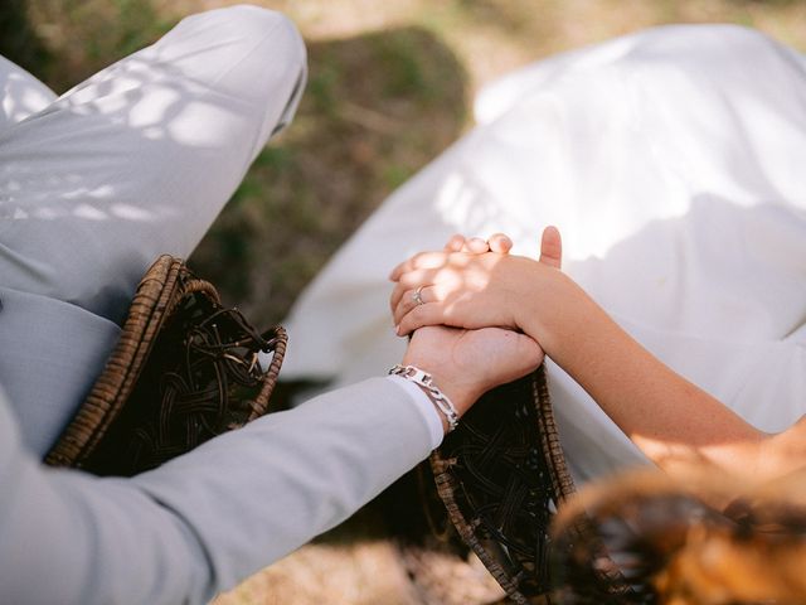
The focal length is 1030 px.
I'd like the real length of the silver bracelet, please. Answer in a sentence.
From one end to the other, the silver bracelet is roughly 7.0 cm.

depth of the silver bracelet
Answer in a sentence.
The camera's distance to the silver bracelet comes out to 87.5 cm.

